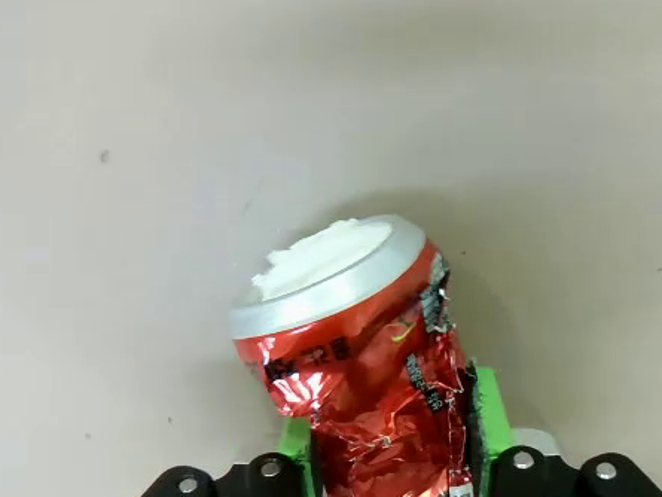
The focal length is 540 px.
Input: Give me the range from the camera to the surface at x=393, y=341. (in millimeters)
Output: About 116 mm
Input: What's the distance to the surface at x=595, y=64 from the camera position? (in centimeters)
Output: About 14.0 cm
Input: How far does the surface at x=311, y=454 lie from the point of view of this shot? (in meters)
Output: About 0.113 m
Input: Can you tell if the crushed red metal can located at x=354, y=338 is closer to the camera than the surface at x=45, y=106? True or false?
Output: True
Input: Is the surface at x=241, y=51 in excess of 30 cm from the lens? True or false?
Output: False
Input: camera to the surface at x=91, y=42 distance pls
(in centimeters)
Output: About 14.6 cm
